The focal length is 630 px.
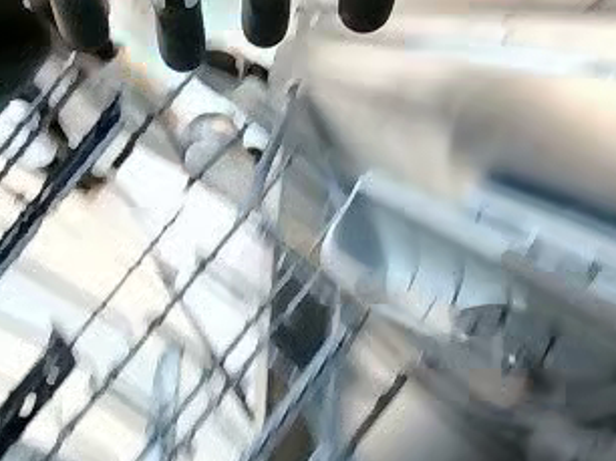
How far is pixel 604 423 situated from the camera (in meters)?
0.198

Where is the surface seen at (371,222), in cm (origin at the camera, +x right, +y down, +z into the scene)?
(2.6, -0.4, 28.4)

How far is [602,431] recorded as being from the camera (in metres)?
0.197

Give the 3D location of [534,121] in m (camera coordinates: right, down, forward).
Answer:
(0.085, -0.042, 0.267)

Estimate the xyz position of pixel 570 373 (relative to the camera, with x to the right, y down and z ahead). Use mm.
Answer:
(75, 42, 209)

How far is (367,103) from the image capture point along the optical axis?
36.7cm

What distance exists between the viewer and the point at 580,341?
209 millimetres

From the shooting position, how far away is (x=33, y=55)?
2.61 inches

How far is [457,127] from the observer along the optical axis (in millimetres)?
302

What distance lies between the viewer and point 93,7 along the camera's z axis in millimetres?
168

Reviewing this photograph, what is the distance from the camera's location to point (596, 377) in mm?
203

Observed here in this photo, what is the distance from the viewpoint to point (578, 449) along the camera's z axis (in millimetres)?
200
